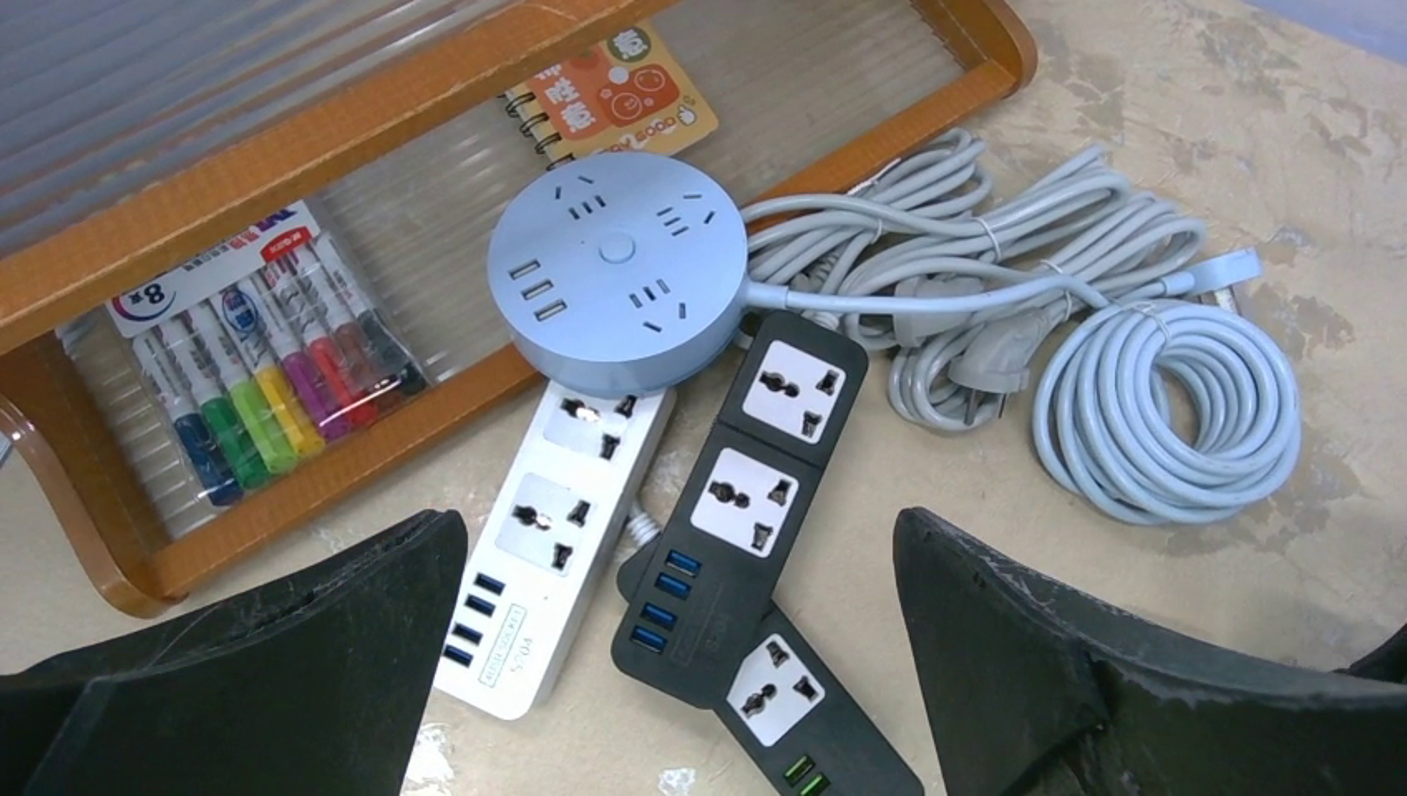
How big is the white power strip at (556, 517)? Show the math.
Real span ≈ 13.5 cm
Opposite edges: (474, 705), (609, 400)
Span in pixels = sqrt((609 - 474)^2 + (705 - 400)^2) = 334 px
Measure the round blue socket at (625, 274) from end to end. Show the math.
Real span ≈ 10.5 cm
Opposite edges: (488, 274), (745, 274)
Span in pixels = 745 - 488 = 257 px
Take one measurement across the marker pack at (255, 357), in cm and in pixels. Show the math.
Real span ≈ 9.7 cm
Opposite edges: (161, 407), (372, 297)
Span in pixels = sqrt((372 - 161)^2 + (407 - 297)^2) = 238 px
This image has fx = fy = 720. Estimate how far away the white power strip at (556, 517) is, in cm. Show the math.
Depth = focal length * real span / span in pixels = 720 * 13.5 / 334 = 29.1 cm
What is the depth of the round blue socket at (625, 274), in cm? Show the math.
Depth = focal length * real span / span in pixels = 720 * 10.5 / 257 = 29.4 cm
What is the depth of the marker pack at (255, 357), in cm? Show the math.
Depth = focal length * real span / span in pixels = 720 * 9.7 / 238 = 29.3 cm
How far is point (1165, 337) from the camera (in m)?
0.33
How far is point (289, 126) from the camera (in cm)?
19.6
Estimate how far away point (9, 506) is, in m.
0.32
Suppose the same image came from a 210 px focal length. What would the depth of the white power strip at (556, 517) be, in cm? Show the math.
Depth = focal length * real span / span in pixels = 210 * 13.5 / 334 = 8.5 cm
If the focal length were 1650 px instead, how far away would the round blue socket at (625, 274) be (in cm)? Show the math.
Depth = focal length * real span / span in pixels = 1650 * 10.5 / 257 = 67.4 cm
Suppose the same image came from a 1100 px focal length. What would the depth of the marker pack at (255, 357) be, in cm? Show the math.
Depth = focal length * real span / span in pixels = 1100 * 9.7 / 238 = 44.8 cm
